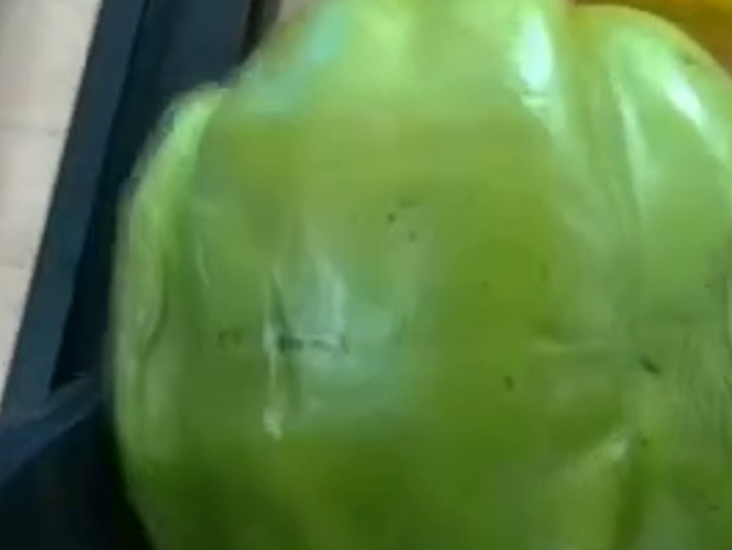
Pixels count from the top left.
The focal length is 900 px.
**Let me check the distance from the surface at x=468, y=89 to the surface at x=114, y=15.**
Estimated: 2.7 in.

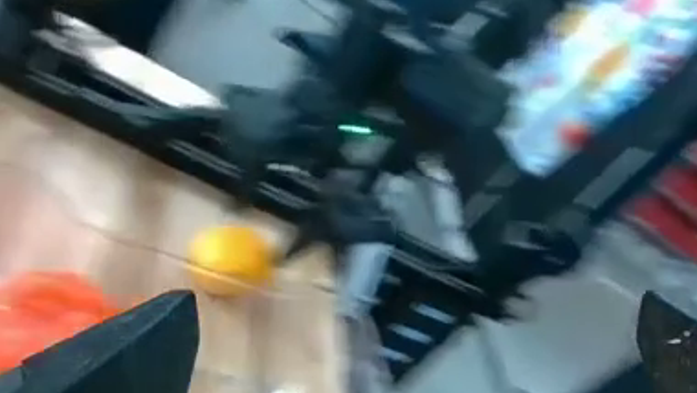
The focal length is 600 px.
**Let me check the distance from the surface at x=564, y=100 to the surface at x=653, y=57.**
Estimated: 19.1 in.

